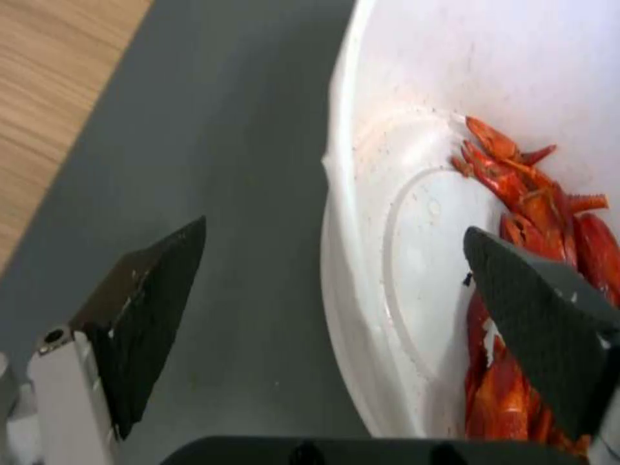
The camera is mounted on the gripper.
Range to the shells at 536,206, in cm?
19.7
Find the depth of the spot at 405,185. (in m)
0.201
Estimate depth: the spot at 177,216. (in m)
0.175
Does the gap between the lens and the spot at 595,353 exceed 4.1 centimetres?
Yes
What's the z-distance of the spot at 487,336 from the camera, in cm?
17.7
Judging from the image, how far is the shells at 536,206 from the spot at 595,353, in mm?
155
